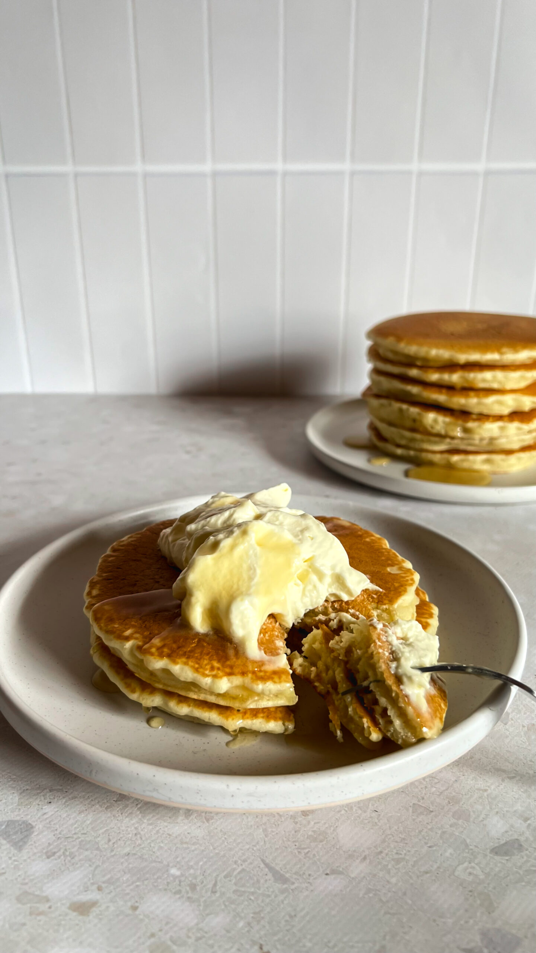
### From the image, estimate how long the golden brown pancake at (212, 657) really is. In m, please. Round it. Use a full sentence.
The true length of the golden brown pancake at (212, 657), not its pixel size, is 0.14 metres.

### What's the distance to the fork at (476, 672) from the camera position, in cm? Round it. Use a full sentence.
In camera coordinates, the fork at (476, 672) has a depth of 36 centimetres.

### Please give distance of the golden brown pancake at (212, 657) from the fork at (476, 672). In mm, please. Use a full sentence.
The fork at (476, 672) lies at a distance from the golden brown pancake at (212, 657) of about 104 millimetres.

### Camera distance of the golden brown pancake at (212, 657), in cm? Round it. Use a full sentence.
Seen from the camera, the golden brown pancake at (212, 657) lies at a depth of 36 centimetres.

